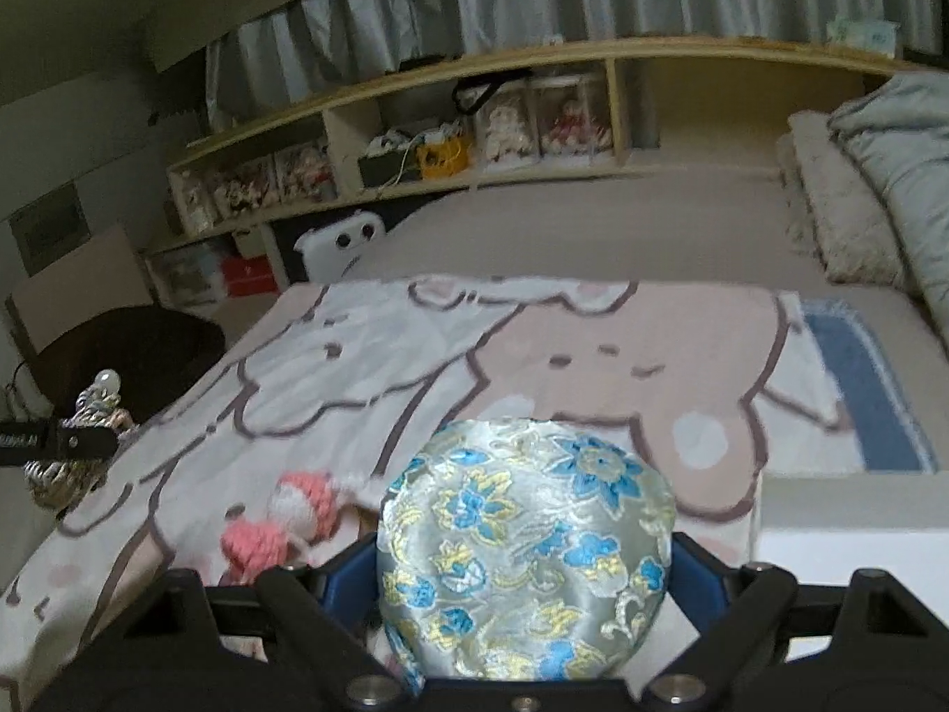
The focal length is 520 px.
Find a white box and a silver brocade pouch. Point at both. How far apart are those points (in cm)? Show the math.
White box: at (923, 555), depth ≈ 26.8 cm
Silver brocade pouch: at (525, 542), depth ≈ 11.7 cm
Gap across the image ≈ 27.6 cm
Depth gap = 26.8 - 11.7 = 15.1 cm
Distance = √(gap across the image² + depth gap²) = √(27.6² + 15.1²) = 31.5 cm
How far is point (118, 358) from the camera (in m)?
0.941
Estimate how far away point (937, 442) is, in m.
0.369
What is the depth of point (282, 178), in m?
1.344
